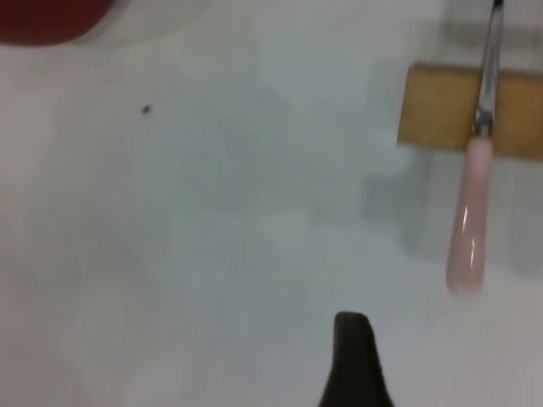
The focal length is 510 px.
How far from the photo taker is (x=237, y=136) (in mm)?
268

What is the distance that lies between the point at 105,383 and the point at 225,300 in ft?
0.354

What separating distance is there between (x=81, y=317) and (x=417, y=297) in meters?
0.205

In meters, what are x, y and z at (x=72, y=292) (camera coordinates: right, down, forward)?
(-0.121, 0.053, 0.324)

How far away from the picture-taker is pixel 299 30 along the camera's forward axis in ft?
0.812

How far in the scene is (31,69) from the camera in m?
0.298

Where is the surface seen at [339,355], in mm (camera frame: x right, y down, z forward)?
(14, 29, 101)

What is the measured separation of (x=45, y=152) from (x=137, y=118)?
67 mm

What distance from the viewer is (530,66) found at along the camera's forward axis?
22.1cm

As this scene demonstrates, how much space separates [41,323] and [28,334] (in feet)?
0.051

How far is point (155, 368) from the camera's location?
31.8cm

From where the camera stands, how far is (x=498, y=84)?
205 mm

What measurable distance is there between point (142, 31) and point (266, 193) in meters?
0.107

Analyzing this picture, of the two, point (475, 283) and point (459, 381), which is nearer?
point (475, 283)

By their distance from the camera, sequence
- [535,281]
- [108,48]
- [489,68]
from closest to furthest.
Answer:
[489,68], [535,281], [108,48]

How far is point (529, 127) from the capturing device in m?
0.202

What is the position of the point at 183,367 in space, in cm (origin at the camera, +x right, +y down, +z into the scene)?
(-5.0, 9.6, 31.1)

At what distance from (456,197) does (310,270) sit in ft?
0.264

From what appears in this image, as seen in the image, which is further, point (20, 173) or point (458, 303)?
point (20, 173)

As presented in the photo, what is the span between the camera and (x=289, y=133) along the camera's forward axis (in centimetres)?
25.9

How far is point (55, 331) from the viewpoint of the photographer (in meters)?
0.336

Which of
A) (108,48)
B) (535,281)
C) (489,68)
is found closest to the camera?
(489,68)

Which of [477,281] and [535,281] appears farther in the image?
[535,281]
